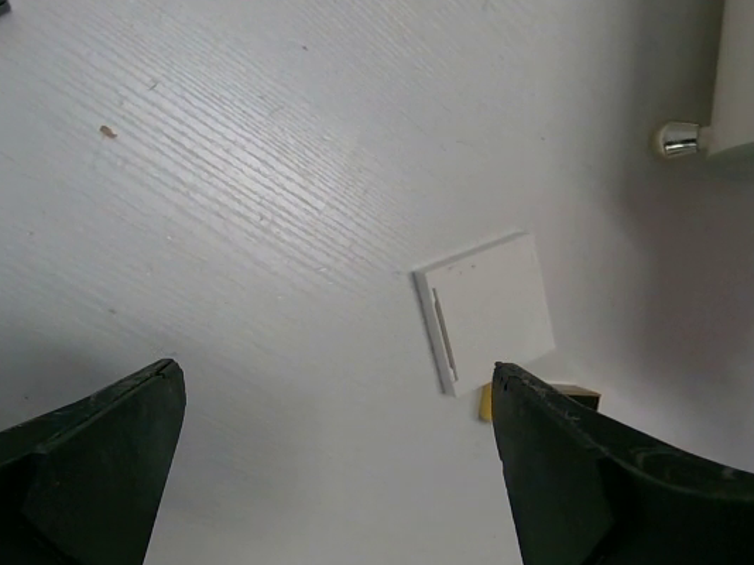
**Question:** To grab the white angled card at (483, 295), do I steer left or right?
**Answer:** right

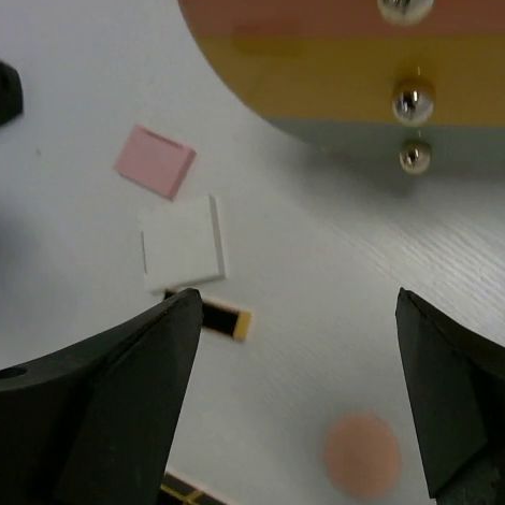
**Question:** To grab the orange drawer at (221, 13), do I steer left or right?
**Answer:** left

